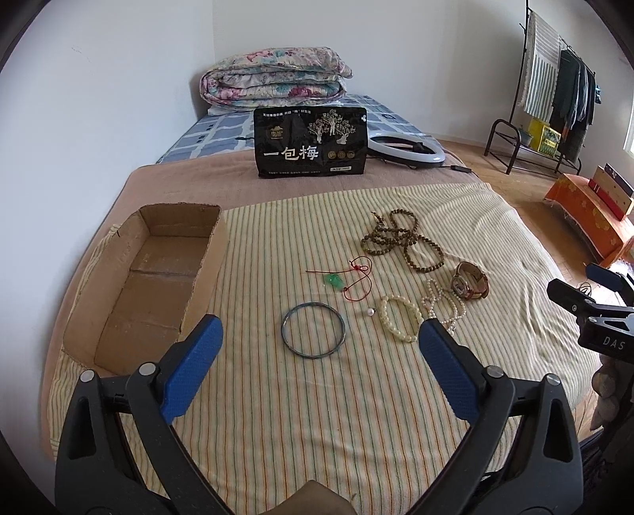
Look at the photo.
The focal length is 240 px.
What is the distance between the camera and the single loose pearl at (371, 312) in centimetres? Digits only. 27.5
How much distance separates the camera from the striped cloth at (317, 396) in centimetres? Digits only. 21.1
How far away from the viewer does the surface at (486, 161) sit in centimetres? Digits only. 153.0
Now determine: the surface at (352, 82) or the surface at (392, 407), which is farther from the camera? surface at (352, 82)
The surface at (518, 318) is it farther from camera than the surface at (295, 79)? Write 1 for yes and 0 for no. 0
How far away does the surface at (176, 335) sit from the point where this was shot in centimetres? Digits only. 23.9
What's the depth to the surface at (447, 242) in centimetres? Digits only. 36.5
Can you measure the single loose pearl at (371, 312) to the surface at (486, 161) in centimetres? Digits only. 196.3
